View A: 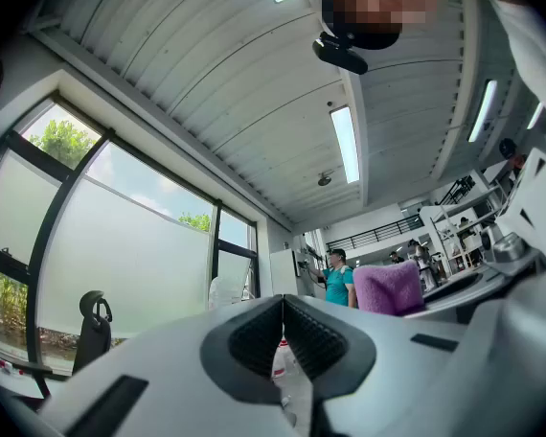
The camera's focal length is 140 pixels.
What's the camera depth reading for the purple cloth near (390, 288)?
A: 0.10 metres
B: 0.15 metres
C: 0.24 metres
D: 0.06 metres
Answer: A: 0.10 metres
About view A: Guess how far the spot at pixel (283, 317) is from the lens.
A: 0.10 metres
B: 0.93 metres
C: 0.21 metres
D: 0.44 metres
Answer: A: 0.10 metres
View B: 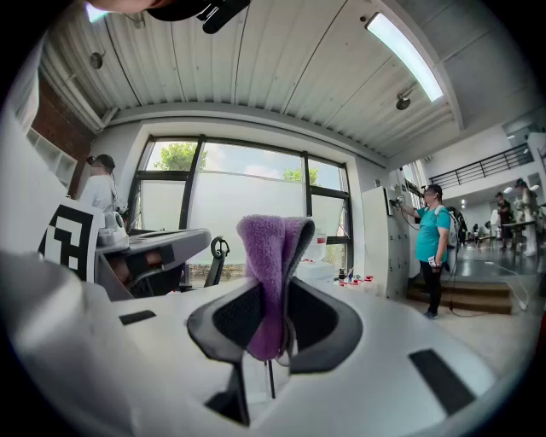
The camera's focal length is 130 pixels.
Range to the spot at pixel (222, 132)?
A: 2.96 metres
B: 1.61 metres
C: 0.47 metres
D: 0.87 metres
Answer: B: 1.61 metres
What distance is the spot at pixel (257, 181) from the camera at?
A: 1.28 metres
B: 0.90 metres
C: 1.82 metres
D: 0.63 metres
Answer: C: 1.82 metres
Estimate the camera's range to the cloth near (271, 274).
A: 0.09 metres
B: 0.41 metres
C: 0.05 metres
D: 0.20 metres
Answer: A: 0.09 metres
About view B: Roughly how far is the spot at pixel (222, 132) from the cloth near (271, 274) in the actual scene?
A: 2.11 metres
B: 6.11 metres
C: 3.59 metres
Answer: A: 2.11 metres
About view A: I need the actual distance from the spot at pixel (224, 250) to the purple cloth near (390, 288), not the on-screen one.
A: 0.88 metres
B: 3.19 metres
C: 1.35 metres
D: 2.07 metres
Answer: D: 2.07 metres
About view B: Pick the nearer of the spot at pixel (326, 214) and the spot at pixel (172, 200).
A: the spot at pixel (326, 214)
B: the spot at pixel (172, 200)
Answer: B: the spot at pixel (172, 200)
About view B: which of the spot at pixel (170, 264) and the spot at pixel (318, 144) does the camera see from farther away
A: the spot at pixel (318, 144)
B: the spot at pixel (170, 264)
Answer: A: the spot at pixel (318, 144)
